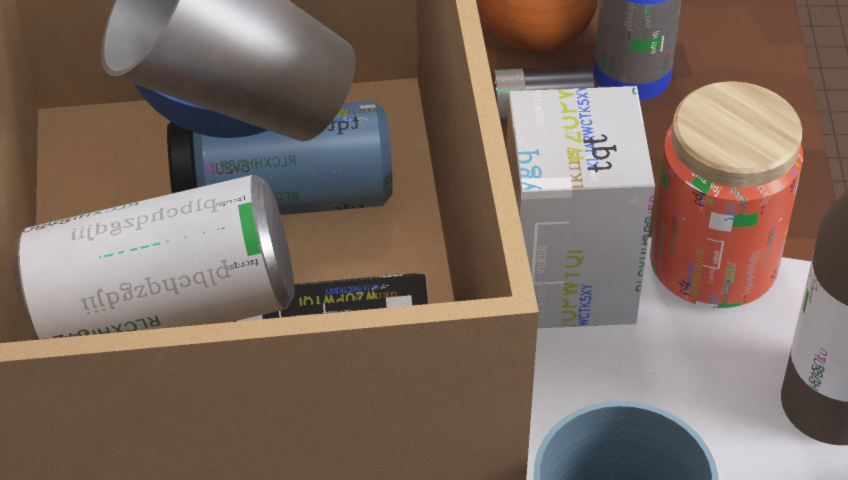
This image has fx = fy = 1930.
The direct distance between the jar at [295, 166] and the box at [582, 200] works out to 18.3 cm.
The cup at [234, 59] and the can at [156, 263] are 13.6 cm apart.
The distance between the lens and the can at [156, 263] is 89.4 cm.
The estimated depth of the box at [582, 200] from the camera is 102.5 cm.
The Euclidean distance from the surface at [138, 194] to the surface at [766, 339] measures 38.3 cm.
